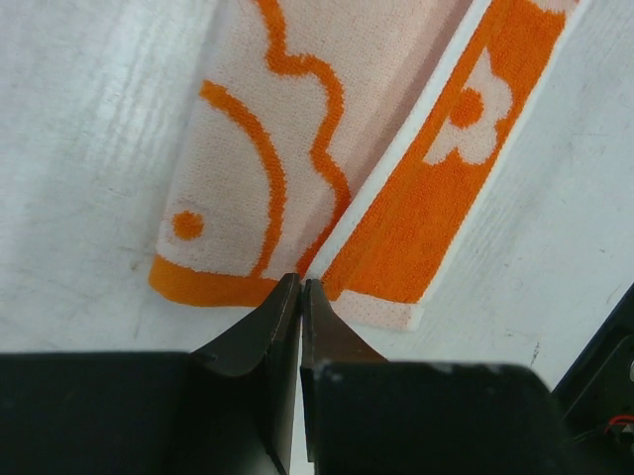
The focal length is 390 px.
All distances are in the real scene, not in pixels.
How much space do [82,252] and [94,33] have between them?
0.254 ft

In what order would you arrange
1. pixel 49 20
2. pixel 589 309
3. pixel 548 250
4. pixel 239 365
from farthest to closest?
pixel 589 309 > pixel 548 250 > pixel 49 20 > pixel 239 365

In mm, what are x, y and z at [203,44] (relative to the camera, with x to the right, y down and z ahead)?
(-39, -69, 134)

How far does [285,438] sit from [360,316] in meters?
0.115

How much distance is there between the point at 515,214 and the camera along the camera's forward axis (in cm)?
19.7

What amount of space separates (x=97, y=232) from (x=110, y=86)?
0.174ft

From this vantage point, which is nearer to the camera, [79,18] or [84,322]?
[79,18]

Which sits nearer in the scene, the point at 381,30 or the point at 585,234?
the point at 381,30

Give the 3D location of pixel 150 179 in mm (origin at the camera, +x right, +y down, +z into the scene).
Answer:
(-62, -23, 145)

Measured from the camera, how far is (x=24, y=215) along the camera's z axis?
0.138 m

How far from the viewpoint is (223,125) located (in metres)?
0.145

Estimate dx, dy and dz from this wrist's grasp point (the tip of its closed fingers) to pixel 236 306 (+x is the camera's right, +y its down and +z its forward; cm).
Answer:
(-3.0, 1.1, 2.2)

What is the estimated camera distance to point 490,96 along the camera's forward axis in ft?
0.556

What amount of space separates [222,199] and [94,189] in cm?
4.6

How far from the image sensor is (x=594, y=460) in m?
0.246

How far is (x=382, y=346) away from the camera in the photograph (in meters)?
0.204

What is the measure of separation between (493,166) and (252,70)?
0.119 metres

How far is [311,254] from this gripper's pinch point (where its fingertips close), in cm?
2.7

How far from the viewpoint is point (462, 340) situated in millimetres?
219

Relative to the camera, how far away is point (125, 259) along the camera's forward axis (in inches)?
6.03

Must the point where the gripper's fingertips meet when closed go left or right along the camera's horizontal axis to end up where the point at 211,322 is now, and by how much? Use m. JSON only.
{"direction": "left", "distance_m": 0.041}

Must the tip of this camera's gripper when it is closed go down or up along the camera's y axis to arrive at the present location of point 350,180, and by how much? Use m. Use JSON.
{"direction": "up", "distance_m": 0.043}

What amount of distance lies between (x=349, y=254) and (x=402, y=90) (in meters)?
0.073

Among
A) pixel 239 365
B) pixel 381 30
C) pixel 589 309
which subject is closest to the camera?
pixel 239 365

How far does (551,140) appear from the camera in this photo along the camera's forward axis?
0.187 m

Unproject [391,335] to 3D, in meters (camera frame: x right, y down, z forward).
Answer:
(0.040, 0.049, 0.203)

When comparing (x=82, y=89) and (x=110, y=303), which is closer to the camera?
(x=82, y=89)
